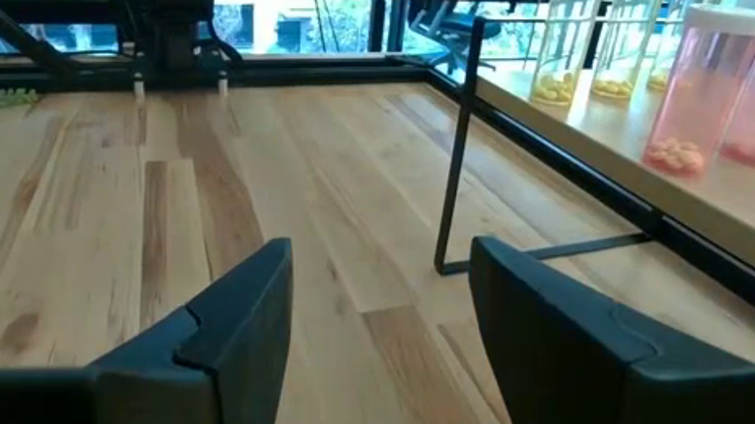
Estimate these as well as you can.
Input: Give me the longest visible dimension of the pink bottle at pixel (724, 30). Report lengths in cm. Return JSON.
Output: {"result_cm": 6.2}
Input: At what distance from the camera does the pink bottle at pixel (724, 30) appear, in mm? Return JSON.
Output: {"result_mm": 181}
